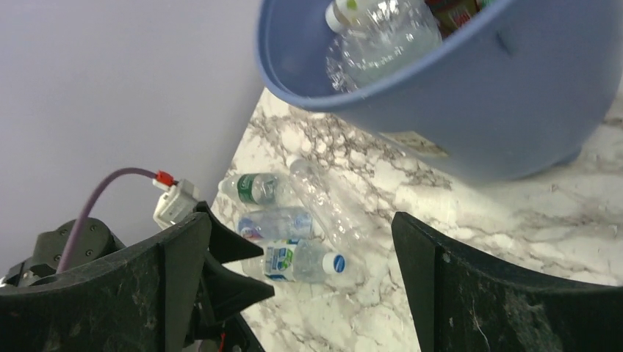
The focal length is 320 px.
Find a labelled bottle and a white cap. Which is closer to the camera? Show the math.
Labelled bottle: at (260, 188), depth: about 58.5 cm
White cap: at (333, 262), depth: about 43.9 cm
Depths: 43.9 < 58.5
Closer to the camera: white cap
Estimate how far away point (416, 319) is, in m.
0.119
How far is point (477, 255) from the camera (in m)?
0.092
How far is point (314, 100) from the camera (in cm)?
18.7
